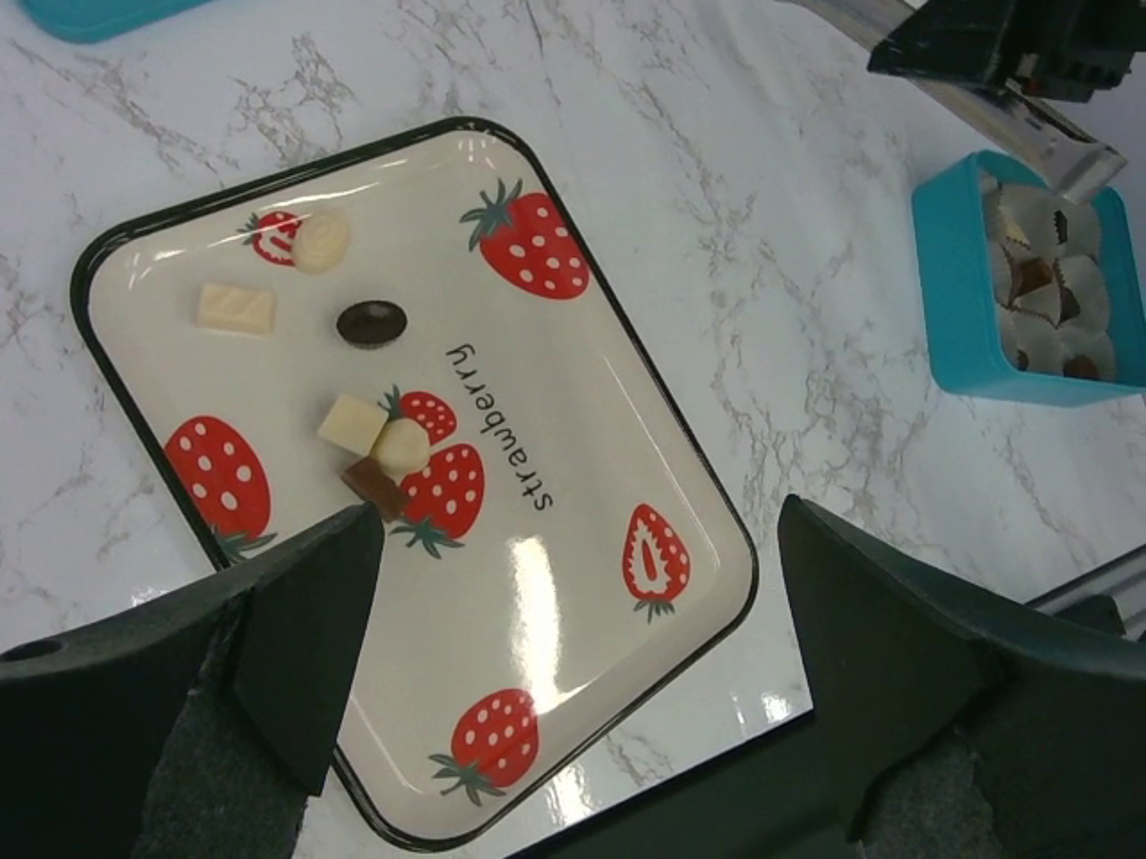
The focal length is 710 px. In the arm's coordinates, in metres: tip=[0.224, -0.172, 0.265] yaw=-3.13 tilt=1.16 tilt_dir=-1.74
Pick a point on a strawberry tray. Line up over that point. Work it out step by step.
Strawberry tray: at (570, 555)
Spot straight below the gripper: (408, 572)
Gap right in the picture ~ 0.092 m
Gap up in the picture ~ 0.012 m
Picture right, in the arm's axes = (cos(yaw), sin(yaw)) = (cos(-3.13), sin(-3.13)) = (-1.000, -0.012)
Picture up, in the arm's axes = (-sin(yaw), cos(yaw)) = (0.012, -1.000)
Move = gap right * picture right + gap up * picture up = 0.092 * (-1.000, -0.012) + 0.012 * (0.012, -1.000) = (-0.092, -0.013) m
Target = tip + move = (0.224, -0.172) + (-0.092, -0.013) = (0.132, -0.185) m
Distance to move = sqrt((-0.092)**2 + (-0.013)**2) = 0.093 m
Lined up to begin with (within 0.02 m)? 0.093 >= 0.02, so no
